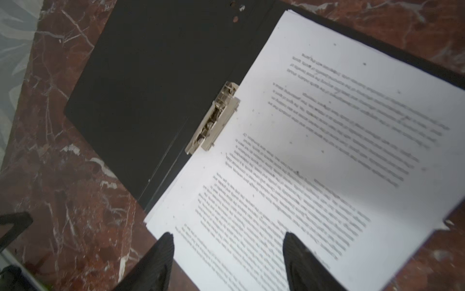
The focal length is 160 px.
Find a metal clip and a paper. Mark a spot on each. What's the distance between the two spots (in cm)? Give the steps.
Metal clip: at (223, 107), depth ≈ 20.5 cm
Paper: at (335, 160), depth ≈ 16.4 cm
Gap across the image ≈ 12.6 cm
Depth gap = 20.5 - 16.4 = 4.1 cm
Total distance = √(gap across the image² + depth gap²) = √(12.6² + 4.1²) = 13.3 cm
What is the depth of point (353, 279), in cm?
15.2
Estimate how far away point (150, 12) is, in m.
0.26
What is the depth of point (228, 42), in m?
0.21
